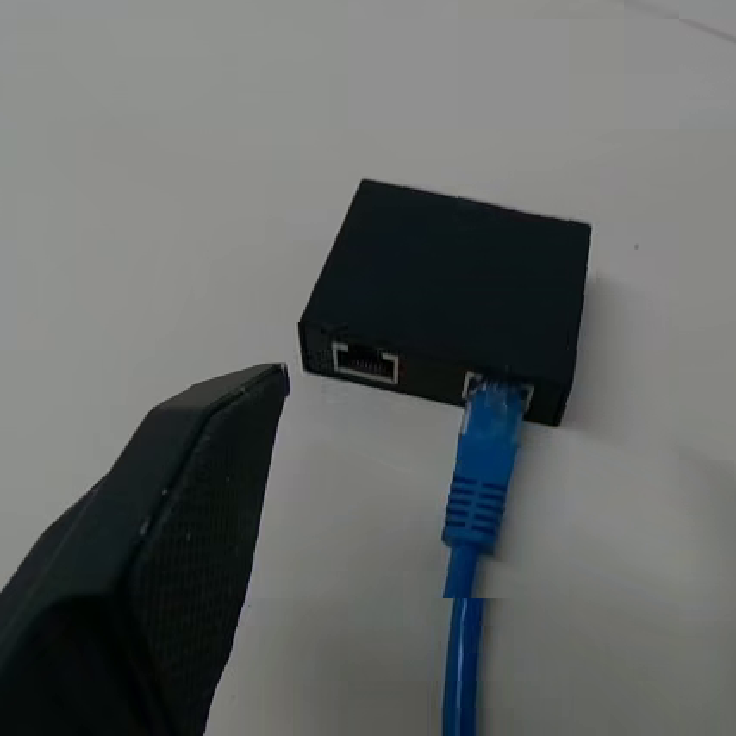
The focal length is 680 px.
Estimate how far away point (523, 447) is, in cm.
15.5
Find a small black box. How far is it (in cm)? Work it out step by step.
Pixel: (445, 292)
Edges: (320, 274), (577, 326)
Span in pixels = √((577 − 320)² + (326 − 274)²) = 262 px
Actual span ≈ 5.6 cm
Distance from the camera = focal length × actual span / span in pixels = 680 × 5.6 / 262 = 14.5 cm
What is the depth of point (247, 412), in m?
0.09
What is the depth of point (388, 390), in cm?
15.4
